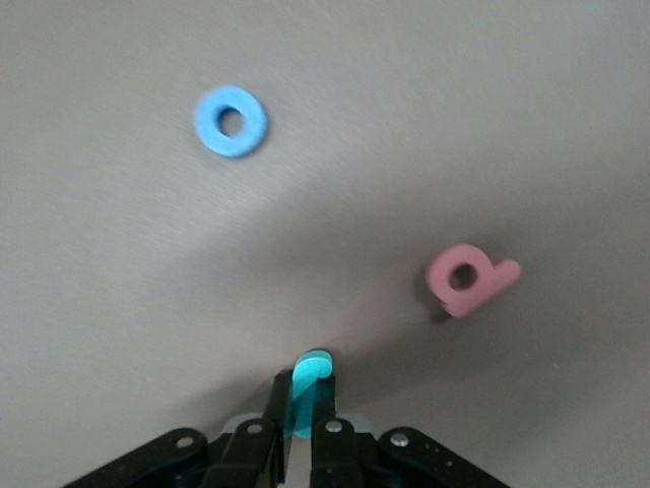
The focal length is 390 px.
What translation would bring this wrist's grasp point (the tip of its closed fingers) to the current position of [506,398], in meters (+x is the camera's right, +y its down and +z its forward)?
(0.085, 0.001, 0.000)

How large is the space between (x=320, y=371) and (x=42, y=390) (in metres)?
0.115

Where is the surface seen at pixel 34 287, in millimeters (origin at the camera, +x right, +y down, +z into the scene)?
(-118, 16, 157)

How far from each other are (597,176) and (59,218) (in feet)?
0.711

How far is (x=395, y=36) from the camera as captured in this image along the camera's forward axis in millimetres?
152

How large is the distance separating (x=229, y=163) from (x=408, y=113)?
0.240ft

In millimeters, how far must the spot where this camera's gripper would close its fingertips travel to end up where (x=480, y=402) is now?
75

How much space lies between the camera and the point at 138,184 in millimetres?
154

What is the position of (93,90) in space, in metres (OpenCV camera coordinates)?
(-0.091, -0.061, 0.151)

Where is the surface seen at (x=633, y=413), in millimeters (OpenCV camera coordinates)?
(129, 70, 166)

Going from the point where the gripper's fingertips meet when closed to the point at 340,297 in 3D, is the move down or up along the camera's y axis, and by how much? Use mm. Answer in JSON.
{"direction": "up", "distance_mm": 42}

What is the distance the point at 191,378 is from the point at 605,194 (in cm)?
18.5

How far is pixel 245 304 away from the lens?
159 millimetres

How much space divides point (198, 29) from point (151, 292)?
10.4 cm

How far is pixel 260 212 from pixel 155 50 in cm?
7.4

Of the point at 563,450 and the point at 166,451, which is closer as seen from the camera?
the point at 166,451

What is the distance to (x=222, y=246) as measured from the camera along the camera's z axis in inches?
6.18

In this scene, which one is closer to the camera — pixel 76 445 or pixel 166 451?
pixel 166 451

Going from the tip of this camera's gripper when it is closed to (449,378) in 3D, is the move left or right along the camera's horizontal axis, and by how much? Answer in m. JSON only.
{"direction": "right", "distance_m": 0.061}

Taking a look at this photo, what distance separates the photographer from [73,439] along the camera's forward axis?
0.532 ft

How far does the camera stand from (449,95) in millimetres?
154

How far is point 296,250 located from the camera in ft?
0.518

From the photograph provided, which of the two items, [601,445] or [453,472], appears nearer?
[453,472]

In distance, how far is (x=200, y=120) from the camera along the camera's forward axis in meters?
0.146

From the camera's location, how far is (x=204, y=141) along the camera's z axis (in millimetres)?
148
